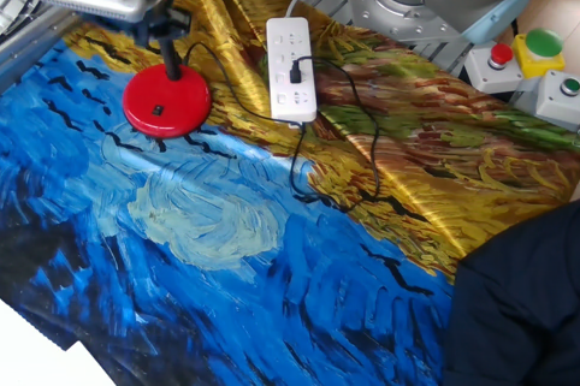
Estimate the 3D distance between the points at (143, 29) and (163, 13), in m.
0.042
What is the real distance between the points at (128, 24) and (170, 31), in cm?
7.6
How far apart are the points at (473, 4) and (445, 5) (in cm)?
5.9
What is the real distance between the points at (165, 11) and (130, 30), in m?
0.064
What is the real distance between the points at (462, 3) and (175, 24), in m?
0.467
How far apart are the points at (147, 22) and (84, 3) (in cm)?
9.0
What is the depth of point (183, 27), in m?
0.616
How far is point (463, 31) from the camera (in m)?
0.901
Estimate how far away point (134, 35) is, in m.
0.651
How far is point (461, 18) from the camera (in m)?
0.884
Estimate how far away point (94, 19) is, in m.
0.620
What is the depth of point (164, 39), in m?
0.648
